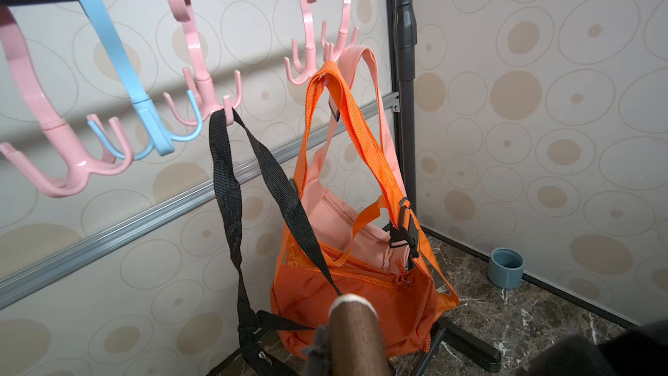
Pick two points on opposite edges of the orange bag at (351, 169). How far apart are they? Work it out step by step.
Physical span ~ 39.3 cm
Edges: (317, 71), (414, 351)
Span in the image = sqrt((414 - 317)**2 + (351 - 71)**2) = 296 px
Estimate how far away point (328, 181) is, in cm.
76.5
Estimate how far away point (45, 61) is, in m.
0.358
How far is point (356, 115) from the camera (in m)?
0.295
